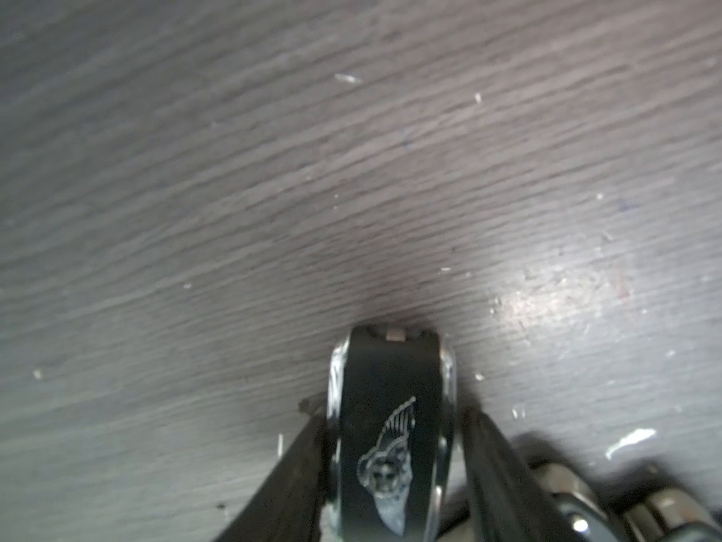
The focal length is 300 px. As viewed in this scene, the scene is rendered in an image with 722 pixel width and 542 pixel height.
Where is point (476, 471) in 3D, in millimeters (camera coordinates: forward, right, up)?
(79, 31, -50)

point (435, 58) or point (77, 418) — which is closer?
point (435, 58)

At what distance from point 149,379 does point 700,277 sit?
157mm

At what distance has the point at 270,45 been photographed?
0.223 ft

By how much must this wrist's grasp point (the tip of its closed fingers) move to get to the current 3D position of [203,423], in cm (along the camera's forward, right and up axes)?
(0.9, -6.1, 0.2)

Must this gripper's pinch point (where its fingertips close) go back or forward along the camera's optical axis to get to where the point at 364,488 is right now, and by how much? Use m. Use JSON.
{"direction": "back", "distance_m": 0.022}

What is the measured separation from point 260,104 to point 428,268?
5.5cm

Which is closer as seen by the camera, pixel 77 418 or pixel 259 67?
pixel 259 67

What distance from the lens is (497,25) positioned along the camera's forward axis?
5.9cm

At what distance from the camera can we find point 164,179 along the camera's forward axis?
0.081 meters

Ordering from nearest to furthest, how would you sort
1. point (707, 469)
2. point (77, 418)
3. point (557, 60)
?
1. point (557, 60)
2. point (707, 469)
3. point (77, 418)

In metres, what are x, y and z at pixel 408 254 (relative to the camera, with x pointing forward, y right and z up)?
(0.077, 0.013, 0.004)

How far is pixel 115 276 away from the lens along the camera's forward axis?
3.63 inches

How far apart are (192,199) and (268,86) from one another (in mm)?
33

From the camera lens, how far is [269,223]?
0.081 m

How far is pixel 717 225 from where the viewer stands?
0.207 feet

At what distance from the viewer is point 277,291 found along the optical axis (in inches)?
3.40

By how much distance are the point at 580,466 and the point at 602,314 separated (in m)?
0.049

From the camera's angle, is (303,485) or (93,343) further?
(93,343)

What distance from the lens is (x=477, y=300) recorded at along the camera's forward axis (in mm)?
78

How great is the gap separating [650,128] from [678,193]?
0.016 metres

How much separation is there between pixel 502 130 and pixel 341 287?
53 mm

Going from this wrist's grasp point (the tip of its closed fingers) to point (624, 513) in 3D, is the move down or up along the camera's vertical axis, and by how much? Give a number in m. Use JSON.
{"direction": "down", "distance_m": 0.024}

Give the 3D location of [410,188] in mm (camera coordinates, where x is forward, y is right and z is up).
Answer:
(72, 13, 19)

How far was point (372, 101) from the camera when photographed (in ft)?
0.223

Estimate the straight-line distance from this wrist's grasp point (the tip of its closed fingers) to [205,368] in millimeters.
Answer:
60

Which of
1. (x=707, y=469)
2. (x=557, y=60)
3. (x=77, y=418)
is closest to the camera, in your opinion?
(x=557, y=60)
